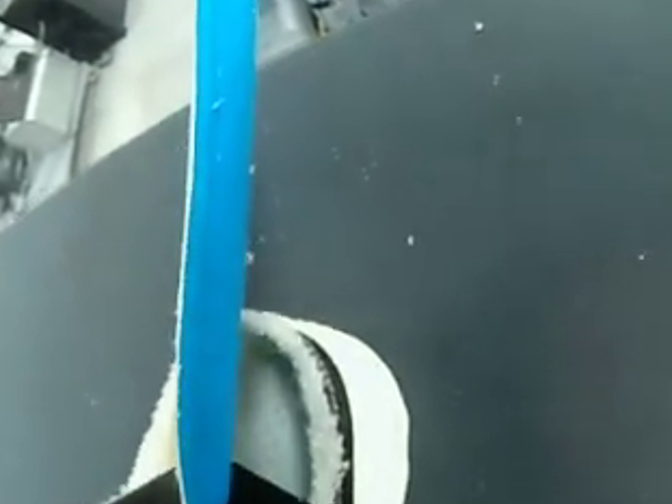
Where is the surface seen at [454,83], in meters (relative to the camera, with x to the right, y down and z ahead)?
(0.052, -0.069, 0.176)

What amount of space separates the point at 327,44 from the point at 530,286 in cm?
14.6

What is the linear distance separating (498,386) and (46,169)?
1.985 meters

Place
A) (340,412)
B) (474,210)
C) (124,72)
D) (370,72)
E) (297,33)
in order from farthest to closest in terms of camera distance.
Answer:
(124,72)
(297,33)
(370,72)
(474,210)
(340,412)

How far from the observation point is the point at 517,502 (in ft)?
0.412

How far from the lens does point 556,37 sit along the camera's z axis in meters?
0.159

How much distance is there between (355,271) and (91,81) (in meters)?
2.096

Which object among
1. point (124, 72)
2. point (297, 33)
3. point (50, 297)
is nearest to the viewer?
point (50, 297)

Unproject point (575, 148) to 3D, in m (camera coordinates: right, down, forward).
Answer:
(0.090, -0.039, 0.148)

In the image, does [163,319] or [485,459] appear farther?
[163,319]

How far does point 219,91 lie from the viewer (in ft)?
0.217

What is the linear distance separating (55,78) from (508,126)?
1968 millimetres

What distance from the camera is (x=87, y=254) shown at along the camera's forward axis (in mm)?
261

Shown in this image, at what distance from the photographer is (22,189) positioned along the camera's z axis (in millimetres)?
1713

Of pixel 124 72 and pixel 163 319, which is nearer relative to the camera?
pixel 163 319

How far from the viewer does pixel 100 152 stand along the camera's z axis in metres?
1.576

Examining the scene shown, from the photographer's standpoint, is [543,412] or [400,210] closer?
[543,412]

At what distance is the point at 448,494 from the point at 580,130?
5.28 inches

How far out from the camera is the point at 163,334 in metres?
0.211

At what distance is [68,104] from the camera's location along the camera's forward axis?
5.251 ft

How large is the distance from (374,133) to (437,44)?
5.1cm

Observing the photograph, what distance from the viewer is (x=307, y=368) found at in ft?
0.394

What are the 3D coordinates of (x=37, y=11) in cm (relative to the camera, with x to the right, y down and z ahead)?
(-117.2, -110.2, 146.7)
